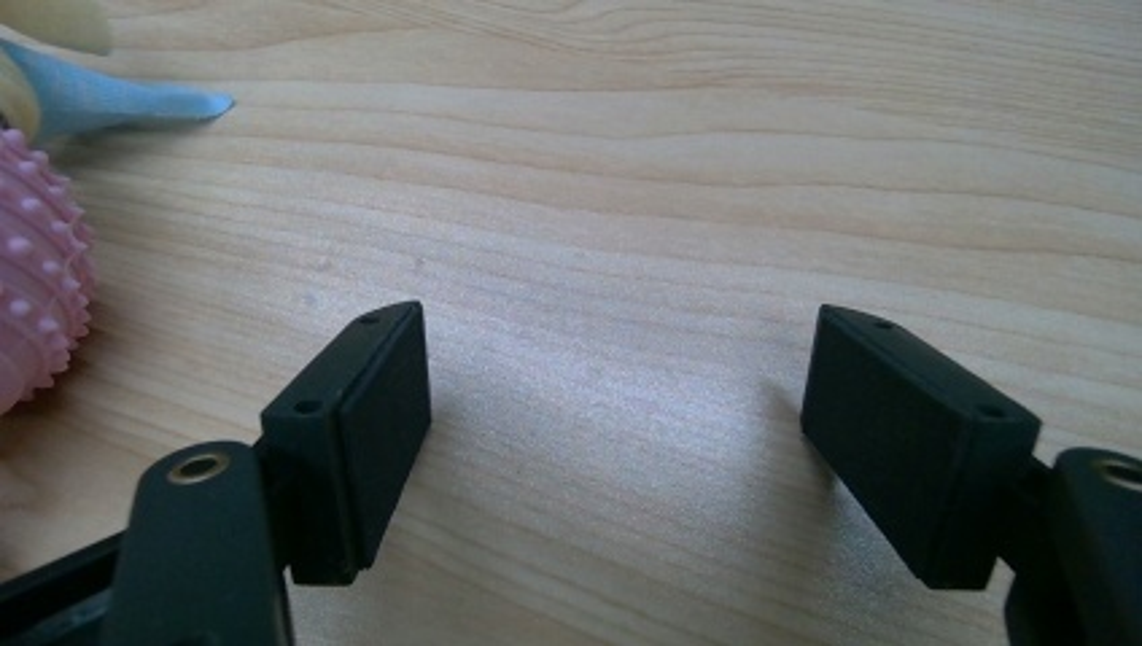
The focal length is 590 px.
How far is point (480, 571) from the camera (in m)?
0.092
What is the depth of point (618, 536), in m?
0.095
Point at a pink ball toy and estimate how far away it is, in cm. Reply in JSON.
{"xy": [44, 235], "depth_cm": 9.0}
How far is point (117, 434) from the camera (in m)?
0.103
